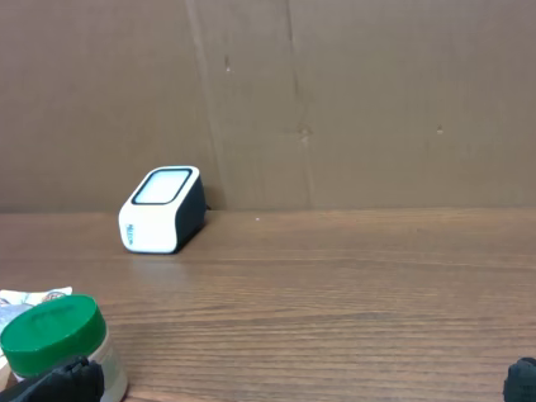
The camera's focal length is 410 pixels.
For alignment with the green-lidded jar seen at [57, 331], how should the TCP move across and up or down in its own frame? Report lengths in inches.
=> left: 7.3; down: 4.7
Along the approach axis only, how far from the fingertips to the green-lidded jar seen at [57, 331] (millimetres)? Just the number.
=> 163
